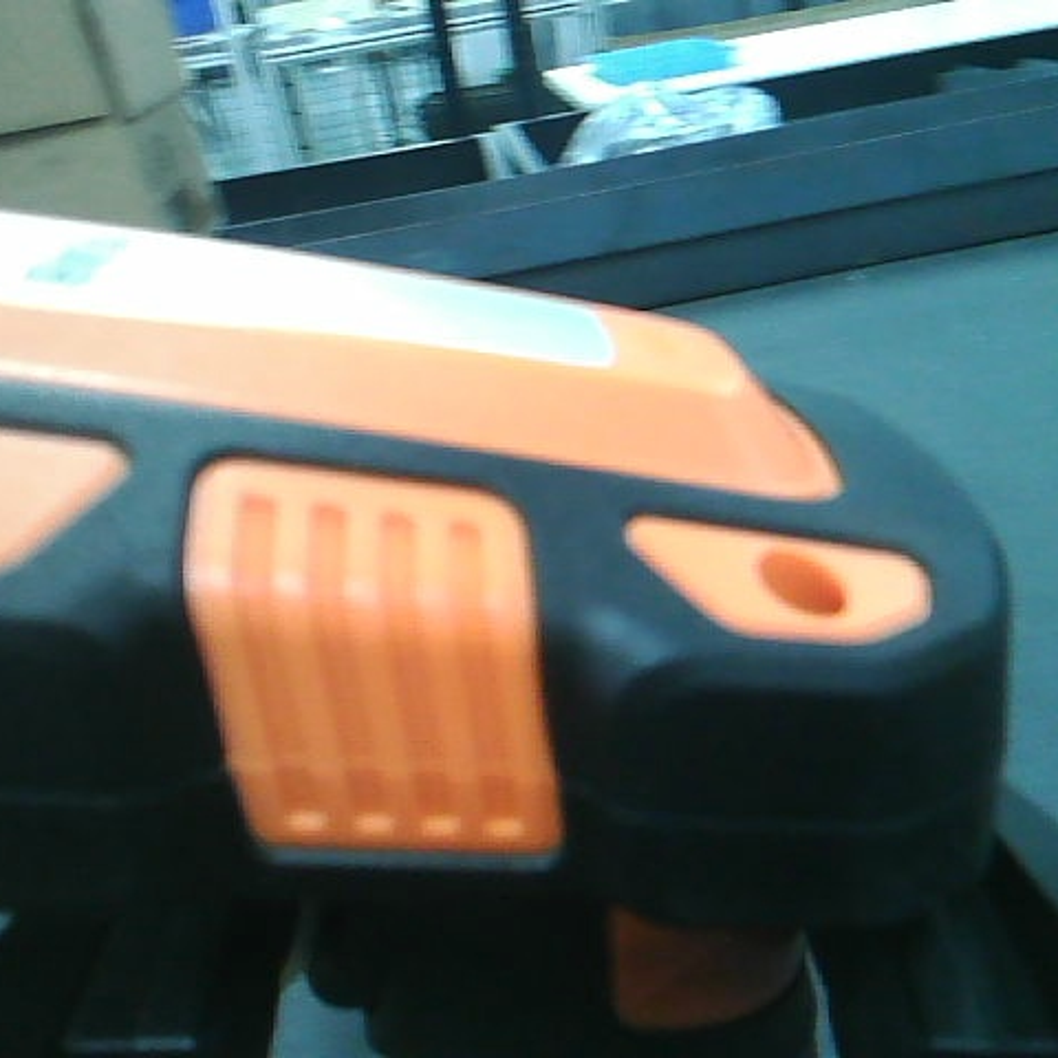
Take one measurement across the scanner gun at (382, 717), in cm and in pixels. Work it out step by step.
Real span: about 6.6 cm
Edge pixels: (334, 995), (458, 283)
Apparent span = sqrt((458 - 334)^2 + (995 - 283)^2) = 723 px
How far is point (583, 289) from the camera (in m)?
0.76
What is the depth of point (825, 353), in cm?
64.3
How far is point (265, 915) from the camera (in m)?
0.09
